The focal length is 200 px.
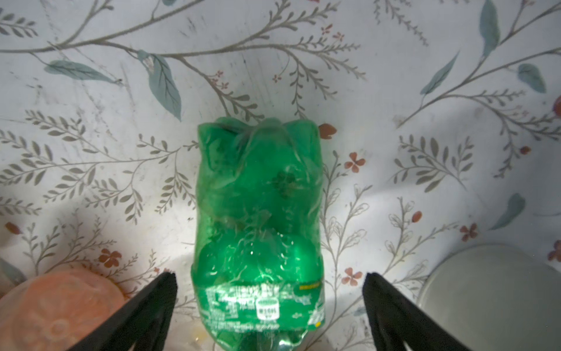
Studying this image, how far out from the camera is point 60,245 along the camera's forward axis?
0.434ft

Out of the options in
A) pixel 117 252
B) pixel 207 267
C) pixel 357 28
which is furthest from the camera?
pixel 117 252

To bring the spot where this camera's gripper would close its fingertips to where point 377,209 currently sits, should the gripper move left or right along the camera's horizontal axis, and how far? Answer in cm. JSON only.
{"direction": "right", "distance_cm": 7.2}

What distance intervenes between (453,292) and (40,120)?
27.0 cm

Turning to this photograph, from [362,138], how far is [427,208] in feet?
0.210

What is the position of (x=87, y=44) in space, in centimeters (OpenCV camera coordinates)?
(-10.3, -6.7, 11.1)

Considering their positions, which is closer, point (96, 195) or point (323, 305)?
point (323, 305)

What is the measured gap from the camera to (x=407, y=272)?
138mm

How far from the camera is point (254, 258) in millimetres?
86

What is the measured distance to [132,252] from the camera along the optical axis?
134 mm

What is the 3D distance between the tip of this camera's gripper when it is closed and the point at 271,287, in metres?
0.006

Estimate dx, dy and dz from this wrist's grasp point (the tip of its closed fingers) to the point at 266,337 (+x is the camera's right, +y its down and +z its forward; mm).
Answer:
(-1, 32, 10)

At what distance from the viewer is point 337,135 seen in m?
0.121

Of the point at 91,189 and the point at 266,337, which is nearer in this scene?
the point at 266,337

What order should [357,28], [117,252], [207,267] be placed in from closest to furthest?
[207,267], [357,28], [117,252]

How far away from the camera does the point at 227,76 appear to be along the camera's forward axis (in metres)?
0.115

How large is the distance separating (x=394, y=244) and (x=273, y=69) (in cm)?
13.3

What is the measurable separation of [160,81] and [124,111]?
2.8cm

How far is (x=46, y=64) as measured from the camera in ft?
0.369

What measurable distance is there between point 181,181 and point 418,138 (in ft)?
0.495

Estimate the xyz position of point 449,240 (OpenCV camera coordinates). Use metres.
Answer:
(0.122, 0.044, 0.134)

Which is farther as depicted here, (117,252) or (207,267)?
(117,252)

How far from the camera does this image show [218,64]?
113mm

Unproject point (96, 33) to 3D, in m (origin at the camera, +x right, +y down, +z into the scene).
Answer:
(-0.097, -0.072, 0.110)

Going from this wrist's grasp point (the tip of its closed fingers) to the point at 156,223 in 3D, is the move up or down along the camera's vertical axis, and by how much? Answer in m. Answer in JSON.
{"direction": "up", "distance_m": 0.018}

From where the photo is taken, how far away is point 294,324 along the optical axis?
0.322 ft

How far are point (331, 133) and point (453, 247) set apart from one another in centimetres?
11.4
